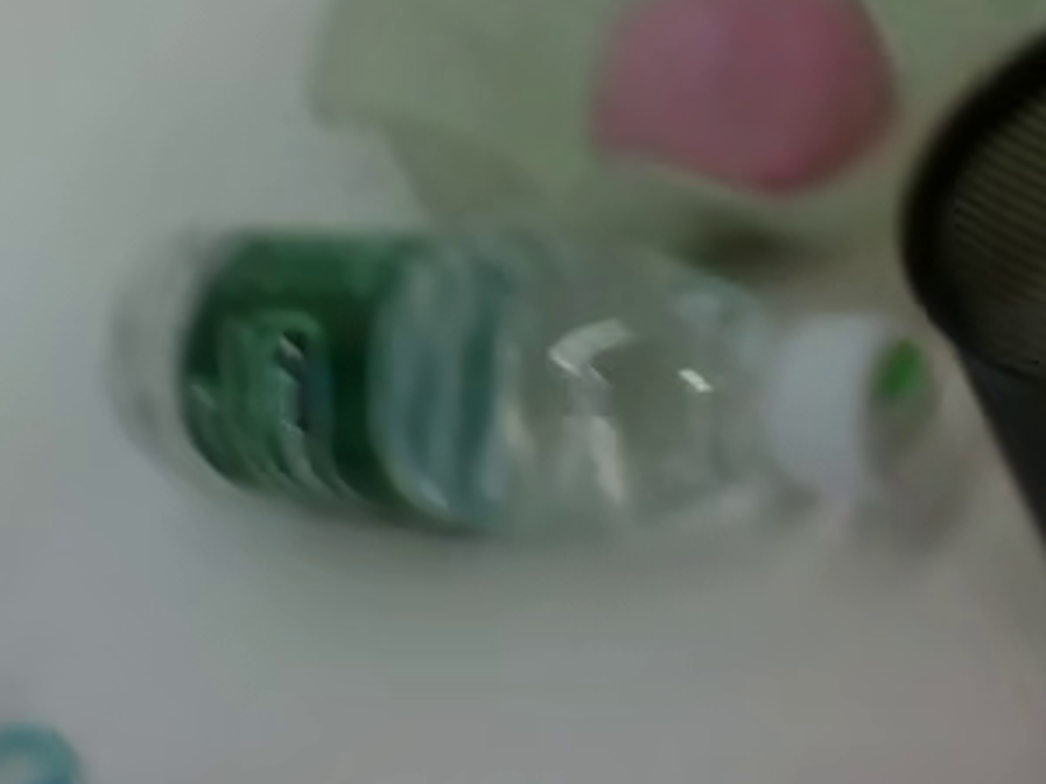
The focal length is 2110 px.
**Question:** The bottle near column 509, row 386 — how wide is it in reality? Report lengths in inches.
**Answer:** 2.3

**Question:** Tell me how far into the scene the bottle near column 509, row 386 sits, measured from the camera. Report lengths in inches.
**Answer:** 15.4

